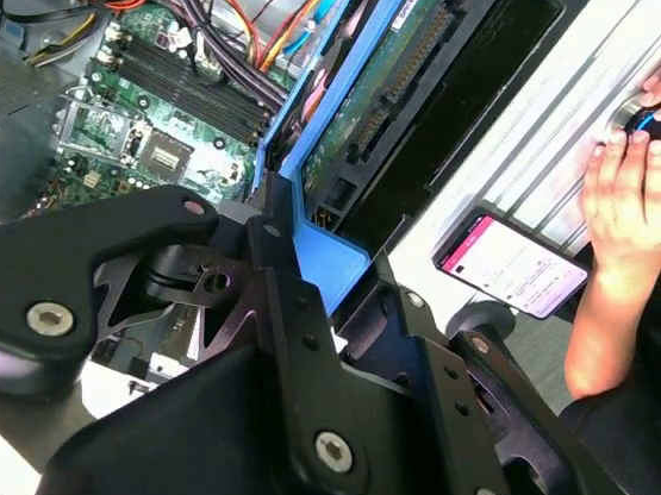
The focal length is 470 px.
How about the phone at pixel (490, 255), does it exceed 0.2 m across?
no
So how far away from us is the phone at pixel (490, 255) in this picture, in m?
0.493
